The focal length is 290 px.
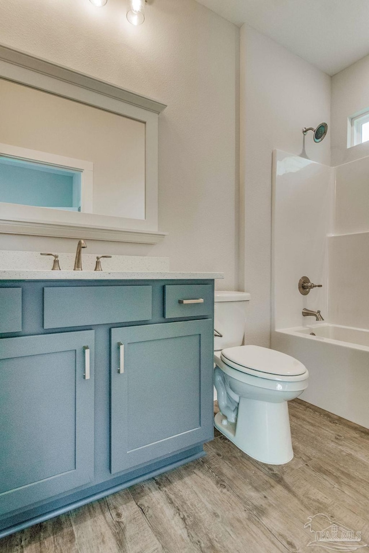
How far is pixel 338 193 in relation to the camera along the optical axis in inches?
104

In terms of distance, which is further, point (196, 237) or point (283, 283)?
point (283, 283)

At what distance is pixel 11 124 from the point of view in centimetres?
139

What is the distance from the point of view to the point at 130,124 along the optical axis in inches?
66.6

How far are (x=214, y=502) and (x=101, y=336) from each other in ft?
2.55

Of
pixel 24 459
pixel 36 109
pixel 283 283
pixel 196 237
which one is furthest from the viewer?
pixel 283 283

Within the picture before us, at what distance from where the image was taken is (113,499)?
113cm

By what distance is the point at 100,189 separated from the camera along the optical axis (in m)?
1.60

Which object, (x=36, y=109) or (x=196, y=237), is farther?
(x=196, y=237)

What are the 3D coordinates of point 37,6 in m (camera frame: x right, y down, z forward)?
(-0.74, -1.37, 1.46)

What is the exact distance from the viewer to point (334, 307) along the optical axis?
256 cm

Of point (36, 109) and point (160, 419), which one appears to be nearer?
point (160, 419)

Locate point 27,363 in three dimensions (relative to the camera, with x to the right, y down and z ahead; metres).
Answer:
(-0.50, 0.27, 0.92)

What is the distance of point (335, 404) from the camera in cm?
183

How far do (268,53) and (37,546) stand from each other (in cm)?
316

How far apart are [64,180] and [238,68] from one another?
5.31 ft

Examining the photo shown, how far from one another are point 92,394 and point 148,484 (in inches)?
20.9

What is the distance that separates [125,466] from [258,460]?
0.65 m

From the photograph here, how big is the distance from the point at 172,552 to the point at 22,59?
6.84 ft

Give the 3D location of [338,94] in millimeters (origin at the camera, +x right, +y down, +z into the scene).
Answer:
(1416, -1677, 2674)

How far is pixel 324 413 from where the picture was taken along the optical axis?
1.85 m

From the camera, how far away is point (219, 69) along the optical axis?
2086 mm

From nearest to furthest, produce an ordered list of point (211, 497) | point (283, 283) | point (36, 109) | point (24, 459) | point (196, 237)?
point (24, 459), point (211, 497), point (36, 109), point (196, 237), point (283, 283)
